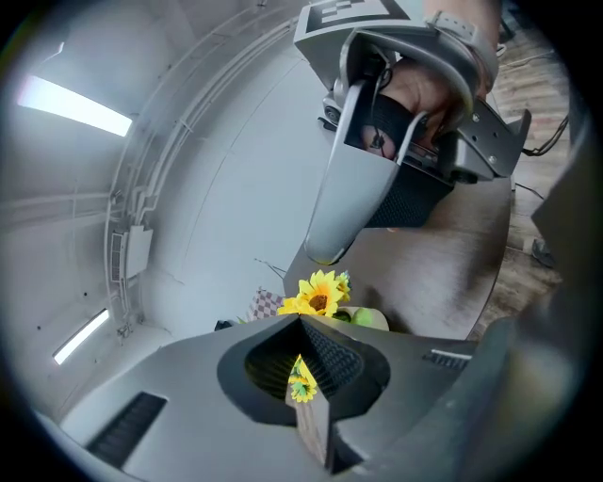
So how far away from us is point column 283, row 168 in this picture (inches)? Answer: Close to 79.7 in.
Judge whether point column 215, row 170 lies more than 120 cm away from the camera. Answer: Yes
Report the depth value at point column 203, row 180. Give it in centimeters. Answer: Point column 203, row 180 sits about 185.0 cm away.
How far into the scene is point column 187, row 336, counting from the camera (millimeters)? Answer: Approximately 2433 mm.
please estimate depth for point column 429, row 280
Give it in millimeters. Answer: Its depth is about 177 mm.
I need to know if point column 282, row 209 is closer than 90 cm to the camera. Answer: No
